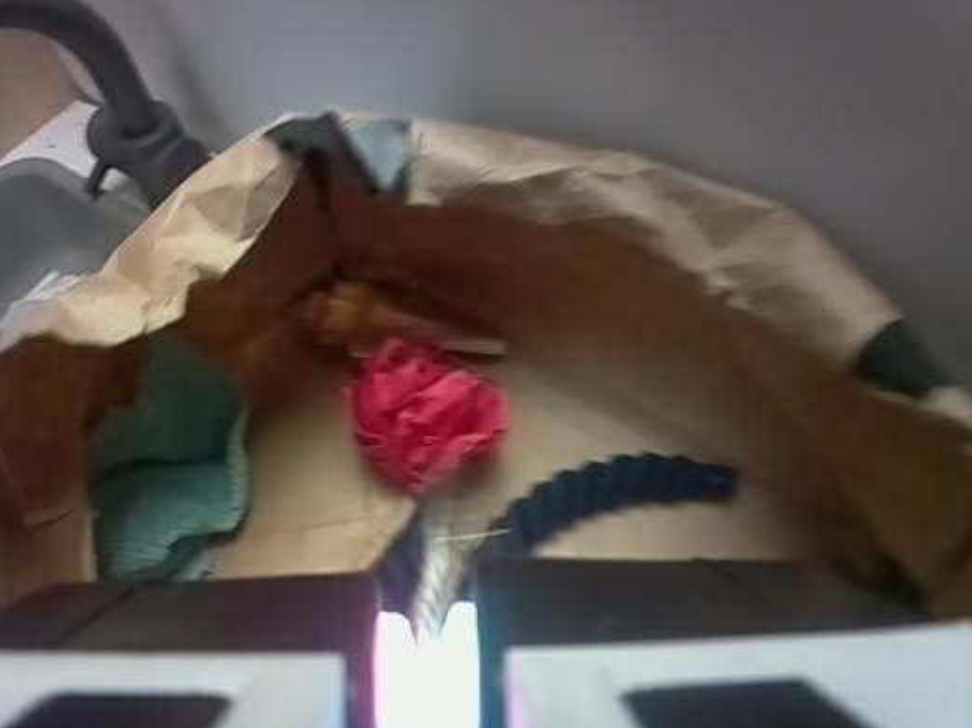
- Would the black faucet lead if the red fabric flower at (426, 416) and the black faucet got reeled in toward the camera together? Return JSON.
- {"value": "no"}
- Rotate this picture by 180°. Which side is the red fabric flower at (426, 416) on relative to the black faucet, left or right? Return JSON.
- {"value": "left"}
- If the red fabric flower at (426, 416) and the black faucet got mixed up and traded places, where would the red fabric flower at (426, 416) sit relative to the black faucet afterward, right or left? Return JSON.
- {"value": "left"}
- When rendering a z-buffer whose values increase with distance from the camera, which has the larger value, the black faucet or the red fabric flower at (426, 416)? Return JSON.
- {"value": "the black faucet"}
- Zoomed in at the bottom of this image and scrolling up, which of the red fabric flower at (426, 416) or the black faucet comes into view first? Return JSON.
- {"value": "the red fabric flower"}
